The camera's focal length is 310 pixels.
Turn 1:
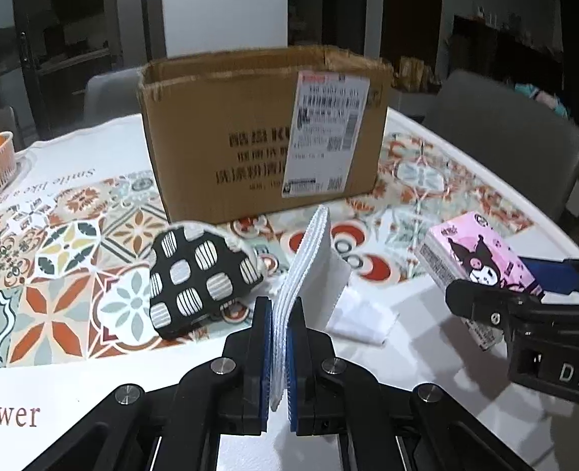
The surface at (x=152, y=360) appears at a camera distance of twenty centimetres.
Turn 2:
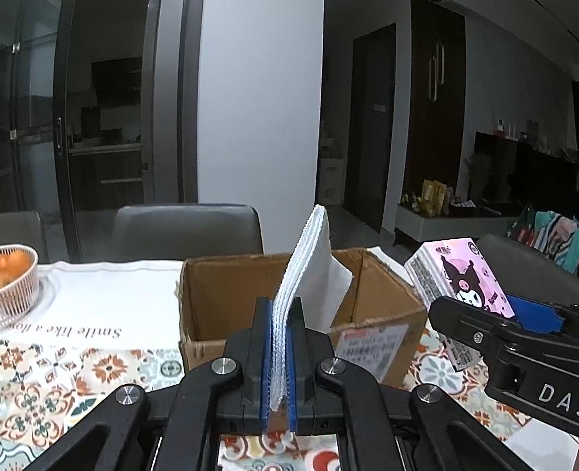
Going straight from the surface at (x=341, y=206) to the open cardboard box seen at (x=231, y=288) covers three hundred fifty-three centimetres.
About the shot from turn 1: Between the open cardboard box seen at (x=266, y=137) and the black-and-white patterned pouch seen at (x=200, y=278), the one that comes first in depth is the black-and-white patterned pouch.
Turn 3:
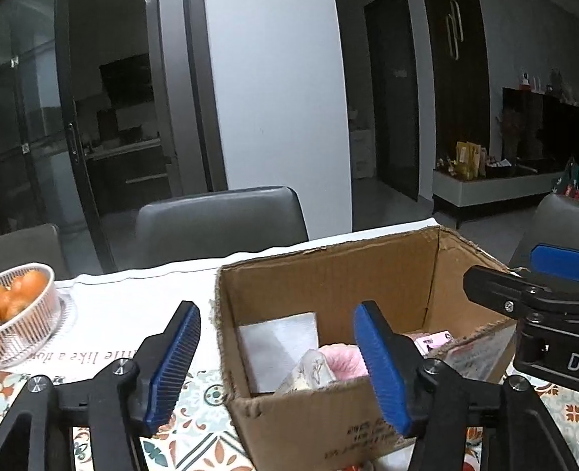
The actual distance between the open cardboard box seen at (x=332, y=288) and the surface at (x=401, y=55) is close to two hundred ninety-nine centimetres.
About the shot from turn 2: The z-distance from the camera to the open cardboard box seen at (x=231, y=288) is thirty-seven centimetres.
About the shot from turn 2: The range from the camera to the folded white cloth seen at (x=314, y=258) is fourteen centimetres.
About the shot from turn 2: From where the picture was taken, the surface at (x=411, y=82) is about two hundred twenty-seven centimetres away.
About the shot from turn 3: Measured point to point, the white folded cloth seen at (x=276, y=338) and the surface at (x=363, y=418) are fourteen centimetres apart.
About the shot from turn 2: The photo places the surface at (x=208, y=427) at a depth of six centimetres.
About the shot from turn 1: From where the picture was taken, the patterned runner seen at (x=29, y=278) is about twenty-four centimetres away.
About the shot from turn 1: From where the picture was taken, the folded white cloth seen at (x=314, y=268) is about fourteen centimetres away.
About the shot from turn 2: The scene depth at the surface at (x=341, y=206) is three hundred eighty centimetres.
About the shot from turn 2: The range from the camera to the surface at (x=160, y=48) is one hundred twenty-nine centimetres.
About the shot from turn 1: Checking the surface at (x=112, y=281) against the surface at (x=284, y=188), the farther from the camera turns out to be the surface at (x=284, y=188).
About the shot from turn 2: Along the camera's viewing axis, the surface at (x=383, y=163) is two hundred ninety-three centimetres out.
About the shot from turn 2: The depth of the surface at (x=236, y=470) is twenty centimetres.
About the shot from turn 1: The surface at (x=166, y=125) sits twenty-two centimetres from the camera.
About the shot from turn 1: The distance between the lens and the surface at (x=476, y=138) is fifty centimetres.
